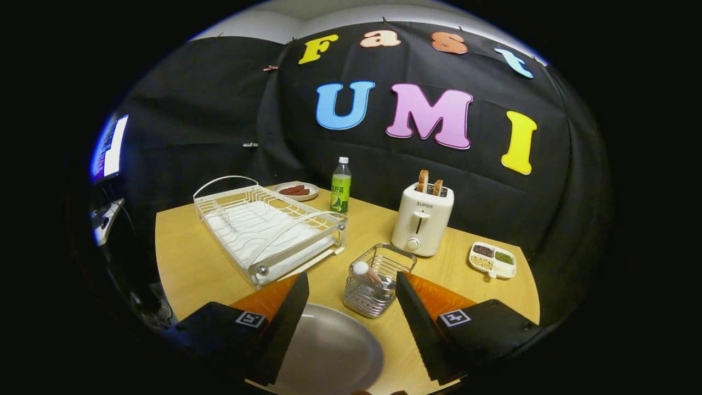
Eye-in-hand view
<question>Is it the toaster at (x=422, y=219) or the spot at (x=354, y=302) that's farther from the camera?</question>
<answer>the toaster at (x=422, y=219)</answer>
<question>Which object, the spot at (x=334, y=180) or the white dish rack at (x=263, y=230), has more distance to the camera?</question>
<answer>the spot at (x=334, y=180)</answer>
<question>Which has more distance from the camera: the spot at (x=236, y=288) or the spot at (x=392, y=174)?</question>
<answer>the spot at (x=392, y=174)</answer>
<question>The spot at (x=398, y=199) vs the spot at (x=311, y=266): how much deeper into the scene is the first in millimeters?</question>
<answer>about 398 millimeters</answer>
